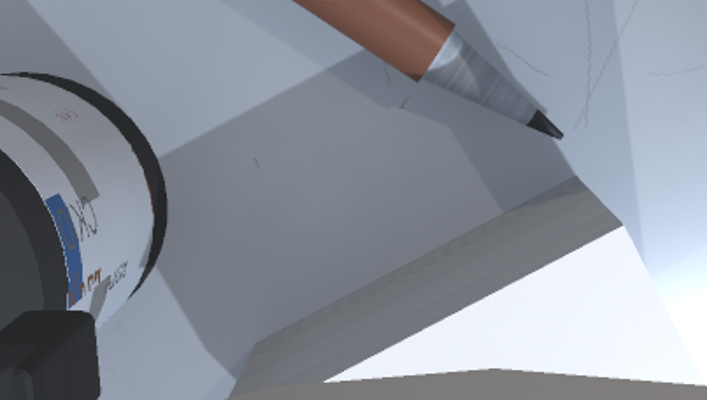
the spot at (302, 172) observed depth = 27.0 centimeters.
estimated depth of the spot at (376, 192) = 27.0 centimeters.
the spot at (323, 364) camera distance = 22.3 centimeters.
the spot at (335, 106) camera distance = 26.7 centimeters.
